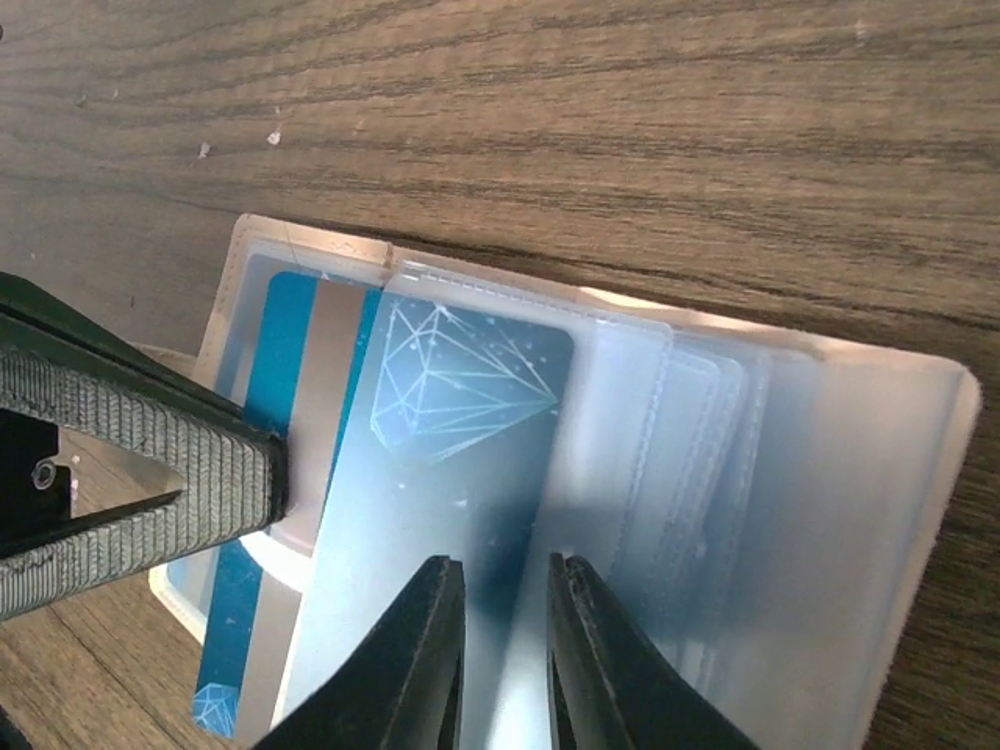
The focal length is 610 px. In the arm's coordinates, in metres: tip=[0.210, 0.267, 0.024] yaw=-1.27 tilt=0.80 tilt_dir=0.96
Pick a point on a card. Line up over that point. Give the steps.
Card: pixel (446, 446)
Spot straight below the gripper: (520, 590)
Error right in the picture ~ -0.013 m
Error up in the picture ~ 0.024 m
Picture right, in the arm's axes = (cos(yaw), sin(yaw)) = (cos(-1.27), sin(-1.27)) = (0.296, -0.955)
Picture up, in the arm's axes = (-sin(yaw), cos(yaw)) = (0.955, 0.296)
Move = error right * picture right + error up * picture up = -0.013 * (0.296, -0.955) + 0.024 * (0.955, 0.296) = (0.019, 0.020) m
Goal = tip + move = (0.210, 0.267) + (0.019, 0.020) = (0.229, 0.287) m
Distance to move = sqrt(0.019**2 + 0.020**2) = 0.028 m
Lined up before the move (within 0.02 m)? 0.028 >= 0.02, so no
